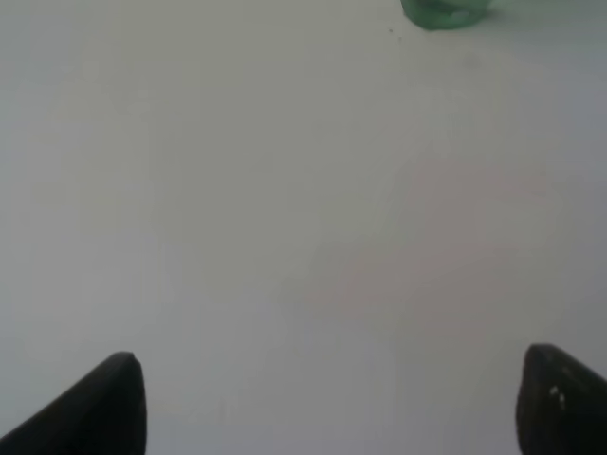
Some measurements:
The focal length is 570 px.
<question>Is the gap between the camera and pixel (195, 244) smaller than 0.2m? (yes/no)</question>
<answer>no</answer>
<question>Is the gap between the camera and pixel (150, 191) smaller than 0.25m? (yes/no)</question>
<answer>no</answer>
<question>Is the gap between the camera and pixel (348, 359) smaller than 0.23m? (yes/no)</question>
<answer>no</answer>
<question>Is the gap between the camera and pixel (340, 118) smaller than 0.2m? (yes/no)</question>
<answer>no</answer>
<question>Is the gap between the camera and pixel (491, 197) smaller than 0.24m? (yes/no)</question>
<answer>no</answer>
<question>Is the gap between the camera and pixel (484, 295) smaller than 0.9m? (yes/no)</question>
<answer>yes</answer>
